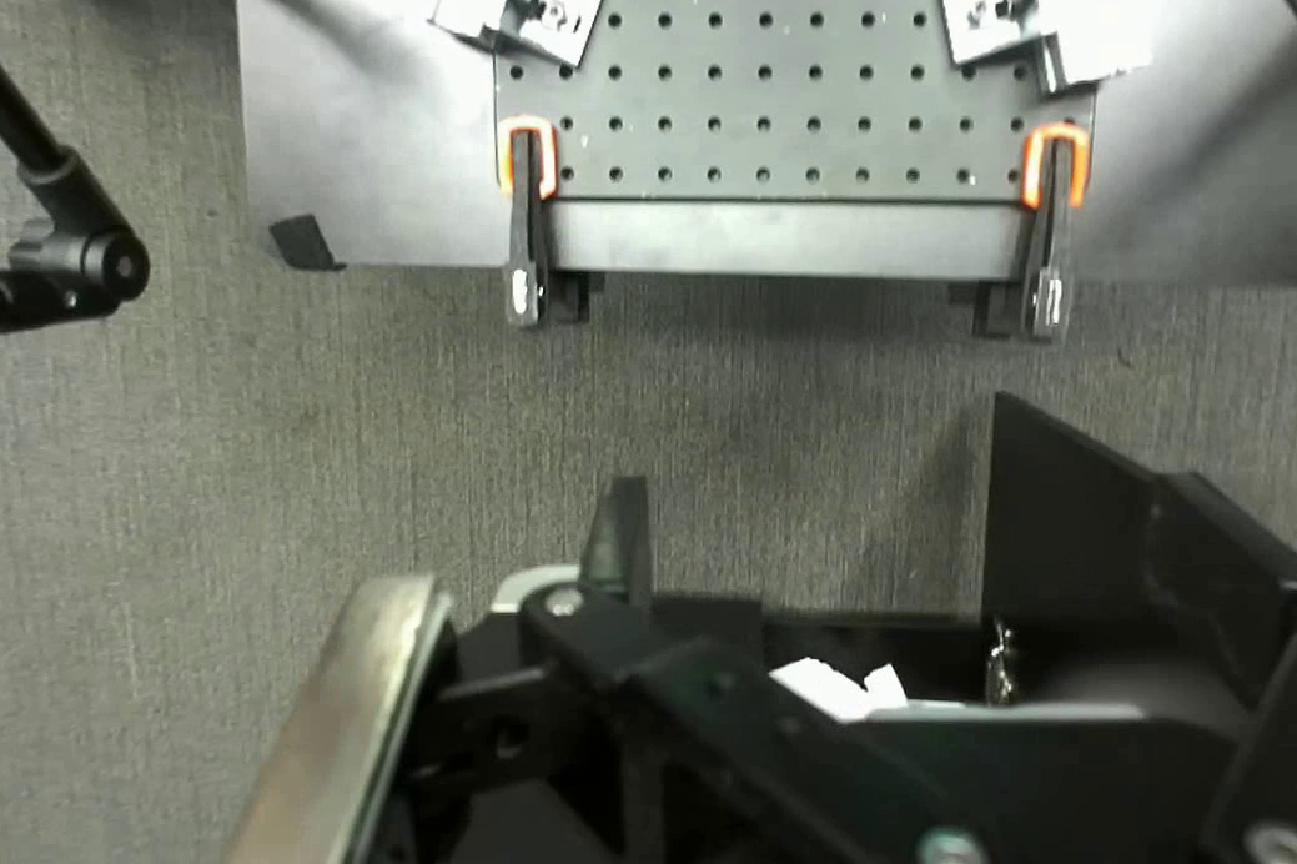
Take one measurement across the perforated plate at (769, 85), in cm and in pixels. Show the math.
Real size: about 27.5 cm
Edge pixels: (496, 83), (1036, 83)
Apparent size = 1036 - 496 = 540 px
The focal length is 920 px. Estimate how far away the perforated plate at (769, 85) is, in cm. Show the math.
Distance from the camera = focal length * real size / apparent size = 920 * 27.5 / 540 = 46.9 cm
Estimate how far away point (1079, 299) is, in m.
1.22
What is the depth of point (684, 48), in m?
0.47
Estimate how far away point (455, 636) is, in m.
0.10
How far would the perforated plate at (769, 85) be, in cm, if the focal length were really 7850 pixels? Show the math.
Distance from the camera = focal length * real size / apparent size = 7850 * 27.5 / 540 = 399.8 cm
